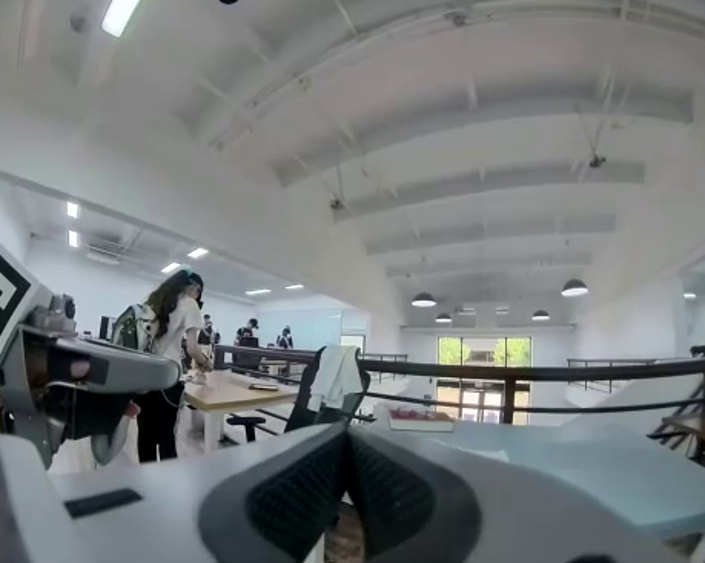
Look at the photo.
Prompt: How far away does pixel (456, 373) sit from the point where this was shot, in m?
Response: 1.15 m

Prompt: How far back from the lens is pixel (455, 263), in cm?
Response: 551 cm

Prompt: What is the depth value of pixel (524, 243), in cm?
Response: 427 cm

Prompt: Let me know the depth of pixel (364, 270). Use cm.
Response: 530 cm

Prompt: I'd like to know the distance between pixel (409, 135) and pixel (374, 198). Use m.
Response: 1.59 m

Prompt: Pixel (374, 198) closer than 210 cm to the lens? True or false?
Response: False

